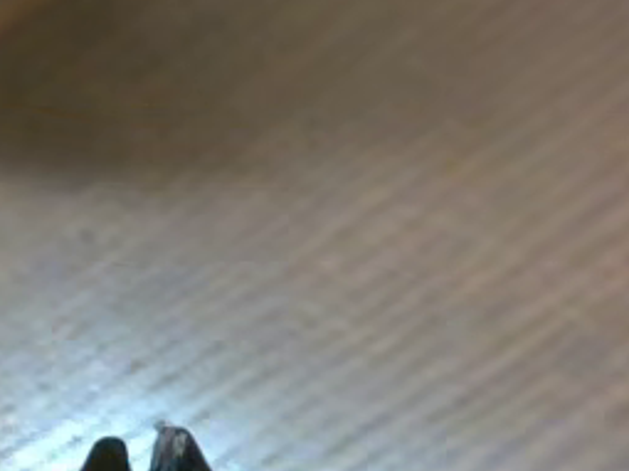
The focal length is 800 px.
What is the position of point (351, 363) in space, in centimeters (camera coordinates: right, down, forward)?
(0.7, 2.6, 17.2)

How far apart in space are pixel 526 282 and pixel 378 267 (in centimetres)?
3.0

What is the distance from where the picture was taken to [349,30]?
6.42 inches

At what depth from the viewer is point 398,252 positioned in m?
0.171

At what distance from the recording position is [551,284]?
0.584ft

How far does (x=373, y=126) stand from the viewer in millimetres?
167

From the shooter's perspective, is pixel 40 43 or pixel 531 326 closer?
pixel 40 43

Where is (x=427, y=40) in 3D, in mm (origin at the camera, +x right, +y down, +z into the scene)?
(21, -38, 167)

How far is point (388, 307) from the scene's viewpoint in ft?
0.564

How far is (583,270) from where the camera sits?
0.587 ft

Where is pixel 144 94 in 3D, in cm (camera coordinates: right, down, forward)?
(-3.4, -2.8, 15.6)

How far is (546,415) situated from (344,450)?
42 mm

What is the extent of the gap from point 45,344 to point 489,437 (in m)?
0.095

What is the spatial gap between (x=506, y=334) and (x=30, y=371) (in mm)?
98

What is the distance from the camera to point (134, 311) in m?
0.162

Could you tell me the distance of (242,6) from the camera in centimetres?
15.8

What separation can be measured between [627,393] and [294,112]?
0.091 m

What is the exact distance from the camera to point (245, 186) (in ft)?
0.534

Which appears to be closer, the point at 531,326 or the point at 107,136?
the point at 107,136

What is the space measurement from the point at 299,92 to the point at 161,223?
0.038 meters
